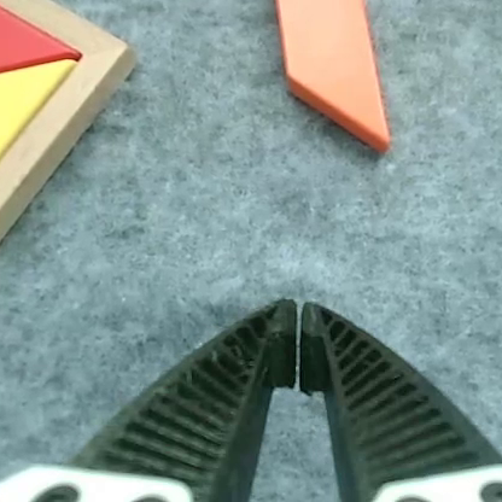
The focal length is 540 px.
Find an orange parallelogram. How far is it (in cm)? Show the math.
Position in the image: (332, 73)
Opposite edges: (283, 51), (371, 35)
Size in the image = sqrt((371 - 283)**2 + (51 - 35)**2) = 89 px
Actual size ~ 2.6 cm
Distance = focal length * actual size / size in the image = 540 * 2.6 / 89 = 15.8 cm
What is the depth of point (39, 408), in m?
0.139
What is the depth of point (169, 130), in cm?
15.9
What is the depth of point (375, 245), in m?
0.148
